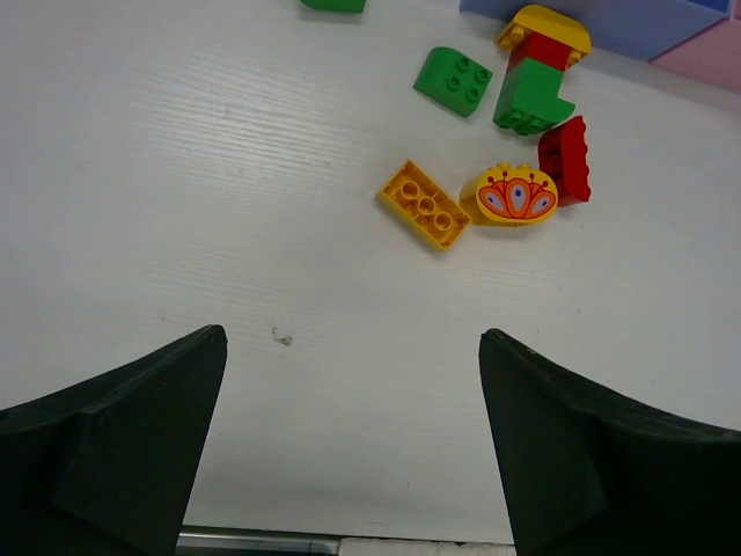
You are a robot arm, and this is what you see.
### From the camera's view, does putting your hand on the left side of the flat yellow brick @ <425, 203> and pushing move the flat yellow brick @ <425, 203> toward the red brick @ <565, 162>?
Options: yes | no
yes

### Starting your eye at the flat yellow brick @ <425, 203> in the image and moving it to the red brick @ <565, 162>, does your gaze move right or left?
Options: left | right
right

